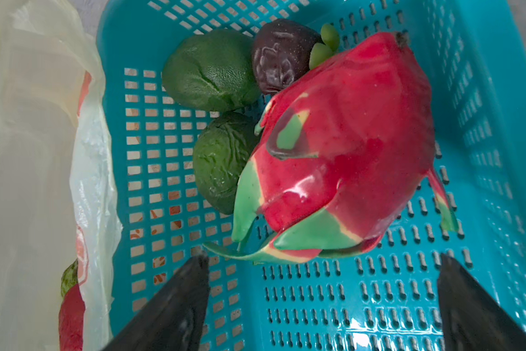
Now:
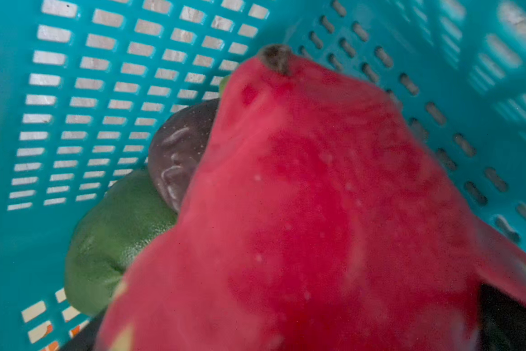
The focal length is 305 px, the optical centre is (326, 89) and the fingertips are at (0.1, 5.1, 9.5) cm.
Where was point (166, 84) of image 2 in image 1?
out of view
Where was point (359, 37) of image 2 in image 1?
[398, 20]
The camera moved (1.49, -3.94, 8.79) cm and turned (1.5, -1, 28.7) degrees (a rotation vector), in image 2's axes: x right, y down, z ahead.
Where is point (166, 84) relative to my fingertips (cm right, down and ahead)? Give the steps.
In image 1: out of view, so can't triangulate
Depth by eye: about 14.5 cm
Right of the camera = (x - centre x) * depth / focal length = (166 - 326) * 14.5 / 305 = -7.6 cm
Down from the camera = (y - centre y) * depth / focal length = (84 - 89) * 14.5 / 305 = -0.2 cm
Offset = (right, down, depth) - fingertips = (-7.6, -0.2, 14.5) - (0.1, 5.1, 9.5) = (-7.7, -5.3, 5.0) cm
Between the fingers? no
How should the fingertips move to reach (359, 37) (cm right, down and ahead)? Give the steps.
In image 1: (398, 20)
Lens distortion: small, but non-square pixels can throw off triangulation
Depth by eye: about 13.5 cm
Right of the camera: about 1.5 cm
Down from the camera: about -2.1 cm
Offset = (right, down, depth) - fingertips = (1.5, -2.1, 13.5) - (0.1, 5.1, 9.5) = (1.4, -7.2, 4.0) cm
Between the fingers? no
